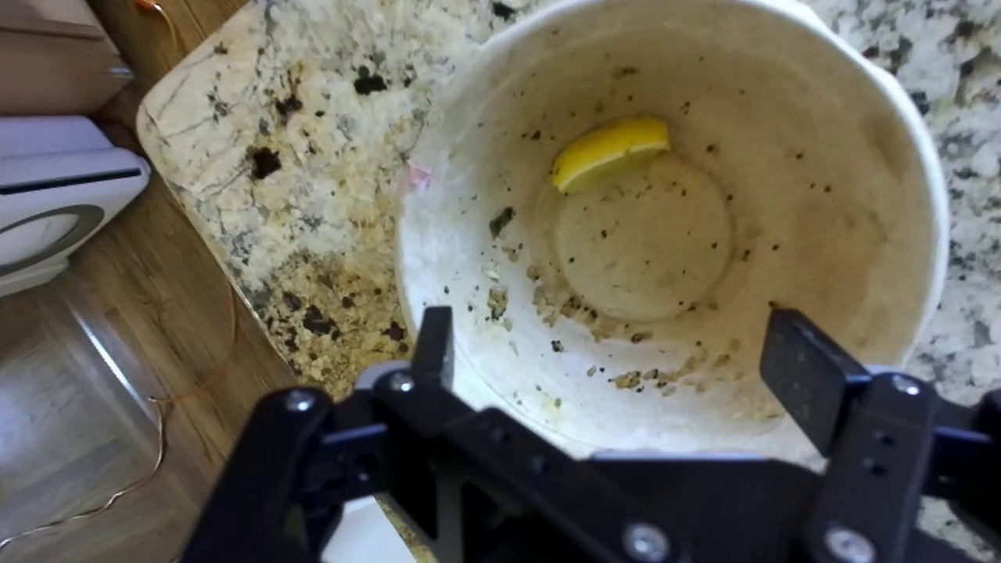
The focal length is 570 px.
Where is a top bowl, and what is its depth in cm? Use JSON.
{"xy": [468, 258], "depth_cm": 27.3}
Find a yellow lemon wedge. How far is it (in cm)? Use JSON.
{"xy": [609, 153], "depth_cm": 25.2}
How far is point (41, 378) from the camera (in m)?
1.829
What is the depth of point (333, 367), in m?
0.351
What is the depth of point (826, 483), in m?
0.079
